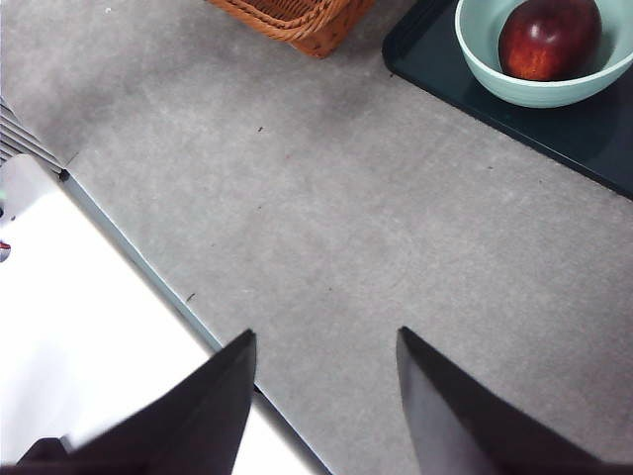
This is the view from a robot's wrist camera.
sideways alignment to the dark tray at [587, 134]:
right: 178 mm
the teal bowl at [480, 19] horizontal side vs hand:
right
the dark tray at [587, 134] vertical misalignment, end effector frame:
up: 27 mm
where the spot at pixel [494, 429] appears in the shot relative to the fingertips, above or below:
below
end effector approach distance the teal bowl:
252 mm
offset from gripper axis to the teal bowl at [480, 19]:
right: 111 mm, up: 101 mm
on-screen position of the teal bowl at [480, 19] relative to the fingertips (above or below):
above
